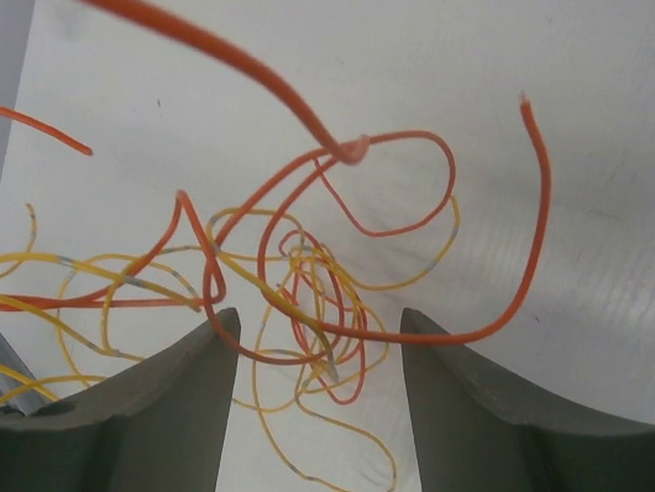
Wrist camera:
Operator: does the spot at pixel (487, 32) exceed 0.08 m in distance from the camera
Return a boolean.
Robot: True
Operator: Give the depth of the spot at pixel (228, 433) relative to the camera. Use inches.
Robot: Around 10.8 in.
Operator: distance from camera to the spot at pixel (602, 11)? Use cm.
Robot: Approximately 18.0 cm.
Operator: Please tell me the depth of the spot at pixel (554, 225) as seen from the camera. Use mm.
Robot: Its depth is about 180 mm.
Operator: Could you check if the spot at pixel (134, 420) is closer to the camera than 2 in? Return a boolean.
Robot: False
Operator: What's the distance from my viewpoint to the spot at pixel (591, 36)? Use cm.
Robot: Estimated at 18.1 cm.
